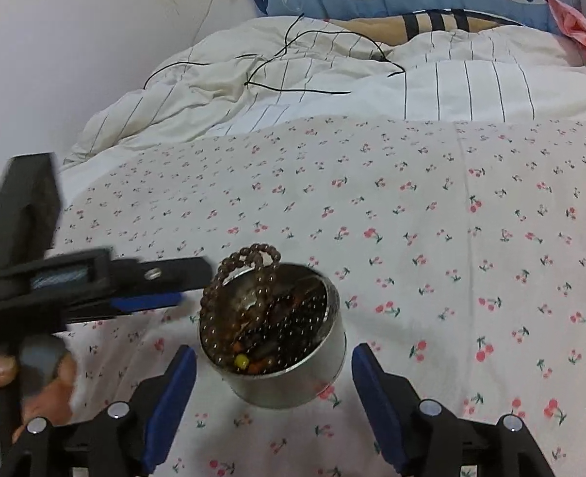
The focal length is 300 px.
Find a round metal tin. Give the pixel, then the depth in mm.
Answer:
[312,364], 160 mm

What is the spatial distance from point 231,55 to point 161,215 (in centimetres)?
52.8

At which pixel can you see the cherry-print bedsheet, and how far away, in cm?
(490, 252), 20.5 cm

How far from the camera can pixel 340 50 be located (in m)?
0.683

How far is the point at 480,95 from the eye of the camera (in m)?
0.367

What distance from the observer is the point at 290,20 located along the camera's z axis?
0.736 metres

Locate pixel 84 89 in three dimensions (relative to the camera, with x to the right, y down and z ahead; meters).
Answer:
(-0.553, -0.434, 0.597)

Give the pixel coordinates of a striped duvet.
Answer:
(321, 81)

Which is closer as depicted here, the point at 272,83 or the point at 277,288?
the point at 277,288

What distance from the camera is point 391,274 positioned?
9.05 inches

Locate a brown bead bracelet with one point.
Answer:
[234,285]

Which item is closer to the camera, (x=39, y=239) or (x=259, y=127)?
(x=39, y=239)

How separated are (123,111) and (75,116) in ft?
0.614

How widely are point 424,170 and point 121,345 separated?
1.211 ft

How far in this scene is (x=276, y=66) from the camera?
2.106ft

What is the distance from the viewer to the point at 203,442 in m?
0.162

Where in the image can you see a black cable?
[299,90]

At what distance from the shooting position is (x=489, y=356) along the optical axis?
0.142 m

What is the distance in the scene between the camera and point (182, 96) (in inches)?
25.39

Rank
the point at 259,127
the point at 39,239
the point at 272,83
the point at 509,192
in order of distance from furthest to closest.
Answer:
the point at 272,83, the point at 259,127, the point at 509,192, the point at 39,239

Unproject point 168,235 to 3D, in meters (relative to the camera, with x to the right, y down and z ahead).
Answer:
(-0.154, -0.006, 0.349)

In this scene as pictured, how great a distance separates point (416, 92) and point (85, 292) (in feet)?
1.659
